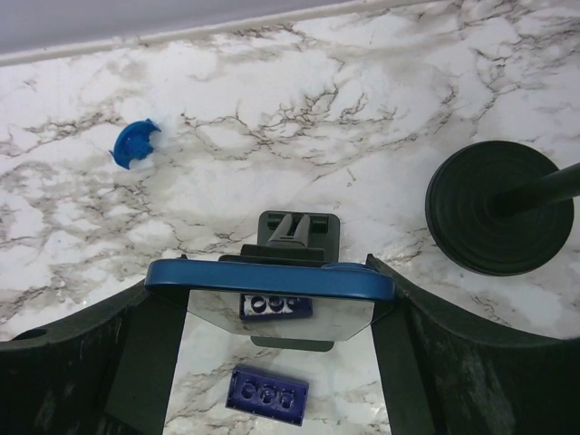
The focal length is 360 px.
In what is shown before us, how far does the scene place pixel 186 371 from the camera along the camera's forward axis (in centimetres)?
30.7

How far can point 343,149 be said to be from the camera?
319 mm

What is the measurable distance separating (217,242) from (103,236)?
0.11 metres

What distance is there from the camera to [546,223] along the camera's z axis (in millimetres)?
279

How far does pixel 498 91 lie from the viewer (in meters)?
0.31

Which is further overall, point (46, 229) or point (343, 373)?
point (46, 229)

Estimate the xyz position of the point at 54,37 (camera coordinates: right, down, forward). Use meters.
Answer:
(-0.241, -0.185, 0.357)

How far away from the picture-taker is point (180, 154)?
0.33 metres

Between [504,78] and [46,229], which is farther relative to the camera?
[46,229]

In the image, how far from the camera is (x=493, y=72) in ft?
1.03

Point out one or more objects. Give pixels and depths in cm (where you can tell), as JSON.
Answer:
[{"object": "small black phone stand", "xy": [292, 237]}, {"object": "purple brick", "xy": [265, 396], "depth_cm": 29.1}, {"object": "blue-edged phone", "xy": [272, 278], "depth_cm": 10.2}]

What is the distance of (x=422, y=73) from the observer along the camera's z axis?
0.32 metres

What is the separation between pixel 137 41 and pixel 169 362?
345 millimetres

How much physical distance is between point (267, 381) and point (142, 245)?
0.16 metres

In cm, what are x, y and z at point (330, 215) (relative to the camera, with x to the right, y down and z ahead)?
(3.2, -0.4, 30.5)

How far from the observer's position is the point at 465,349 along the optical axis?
0.199ft

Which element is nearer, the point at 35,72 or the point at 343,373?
the point at 343,373

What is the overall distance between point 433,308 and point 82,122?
14.72 inches
